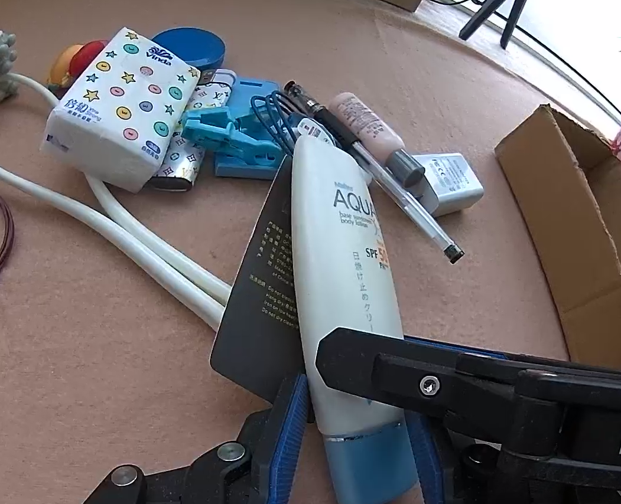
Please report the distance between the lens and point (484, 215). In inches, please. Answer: 9.1 inches.
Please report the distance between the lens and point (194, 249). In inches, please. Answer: 5.9 inches.
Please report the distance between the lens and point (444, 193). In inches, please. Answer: 7.4 inches.
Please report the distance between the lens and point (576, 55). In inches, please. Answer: 23.3 inches.
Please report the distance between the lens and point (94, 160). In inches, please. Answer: 5.1 inches.
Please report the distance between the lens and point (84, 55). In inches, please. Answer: 5.7 inches.
